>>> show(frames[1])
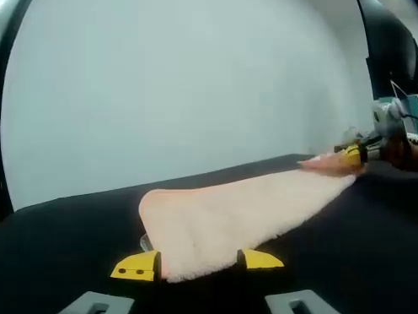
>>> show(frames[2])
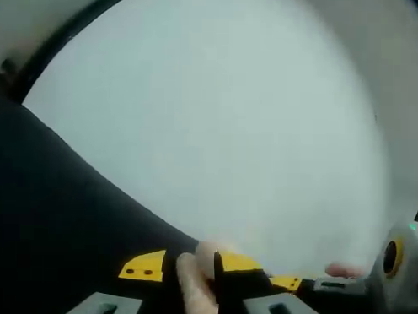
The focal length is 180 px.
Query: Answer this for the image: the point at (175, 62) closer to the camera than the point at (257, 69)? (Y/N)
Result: Y
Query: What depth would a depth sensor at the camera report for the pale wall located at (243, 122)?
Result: 569 millimetres
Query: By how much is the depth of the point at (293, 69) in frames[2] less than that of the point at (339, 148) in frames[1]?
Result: 590 millimetres
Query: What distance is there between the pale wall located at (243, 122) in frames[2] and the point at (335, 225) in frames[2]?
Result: 881 millimetres
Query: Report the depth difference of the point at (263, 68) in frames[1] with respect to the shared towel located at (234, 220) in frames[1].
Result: 575 millimetres
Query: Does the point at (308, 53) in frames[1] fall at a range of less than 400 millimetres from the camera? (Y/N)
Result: N
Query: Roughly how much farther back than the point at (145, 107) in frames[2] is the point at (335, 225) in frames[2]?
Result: 363 millimetres
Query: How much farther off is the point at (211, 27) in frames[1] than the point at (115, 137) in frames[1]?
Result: 151 millimetres
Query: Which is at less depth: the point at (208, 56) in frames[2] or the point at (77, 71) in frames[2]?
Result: the point at (77, 71) in frames[2]
